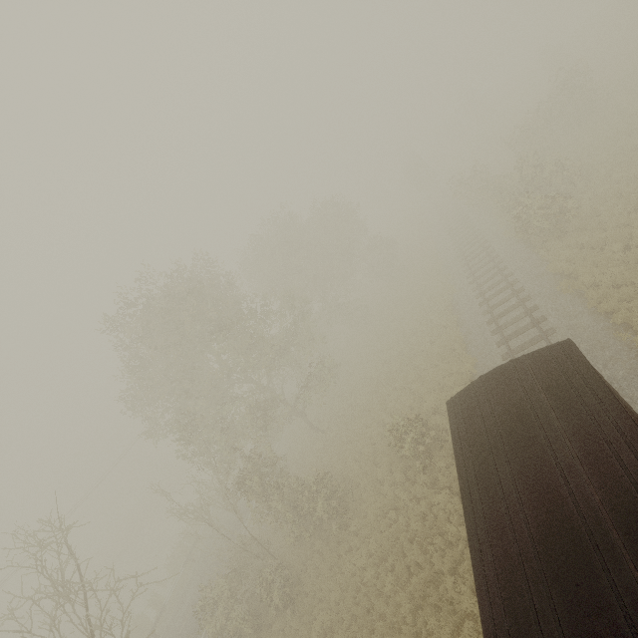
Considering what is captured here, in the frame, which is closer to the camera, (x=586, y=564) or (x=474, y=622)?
(x=586, y=564)

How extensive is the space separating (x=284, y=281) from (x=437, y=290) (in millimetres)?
14372

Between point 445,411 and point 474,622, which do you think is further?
point 445,411

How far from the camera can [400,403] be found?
20.5 meters

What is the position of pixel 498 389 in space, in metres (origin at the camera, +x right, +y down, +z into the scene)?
(4.40, 1.72, 7.80)

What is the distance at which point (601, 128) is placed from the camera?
76.2ft

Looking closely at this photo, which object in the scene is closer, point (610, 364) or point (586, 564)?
point (586, 564)

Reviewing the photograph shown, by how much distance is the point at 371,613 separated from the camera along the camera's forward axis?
41.5ft

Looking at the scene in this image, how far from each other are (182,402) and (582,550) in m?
22.6

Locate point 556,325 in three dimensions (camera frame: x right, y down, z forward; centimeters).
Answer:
(1056, 29, 1416)

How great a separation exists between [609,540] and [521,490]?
1381 mm

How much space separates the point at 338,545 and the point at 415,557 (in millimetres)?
5373

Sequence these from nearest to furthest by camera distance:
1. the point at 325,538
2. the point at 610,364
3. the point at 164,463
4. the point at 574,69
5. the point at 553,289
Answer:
the point at 610,364 < the point at 553,289 < the point at 325,538 < the point at 574,69 < the point at 164,463

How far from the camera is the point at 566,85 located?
24.4m

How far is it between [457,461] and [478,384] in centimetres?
208

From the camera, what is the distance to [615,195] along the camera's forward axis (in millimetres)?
17312

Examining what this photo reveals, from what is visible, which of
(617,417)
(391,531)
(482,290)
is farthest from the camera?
(482,290)

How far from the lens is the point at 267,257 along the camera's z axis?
106ft
